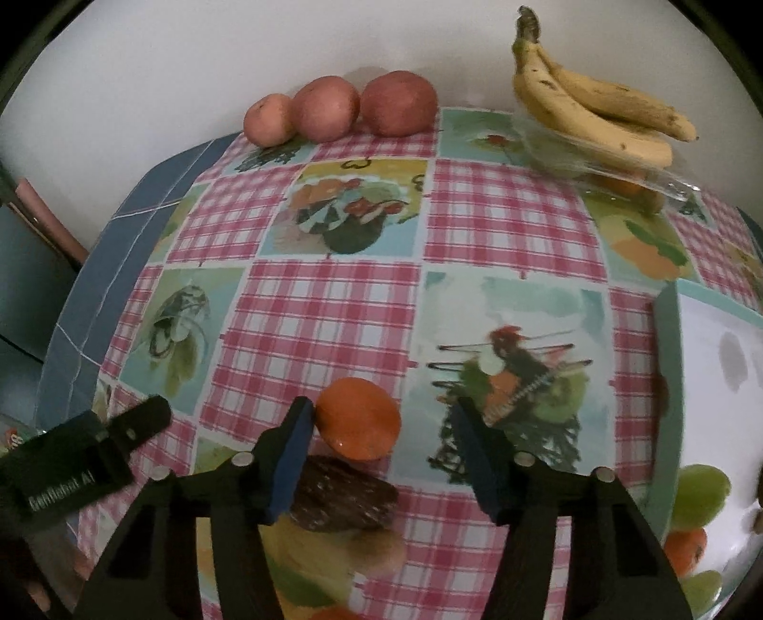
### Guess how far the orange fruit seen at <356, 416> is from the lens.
11.2 cm.

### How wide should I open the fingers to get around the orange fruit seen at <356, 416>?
3.7 cm.

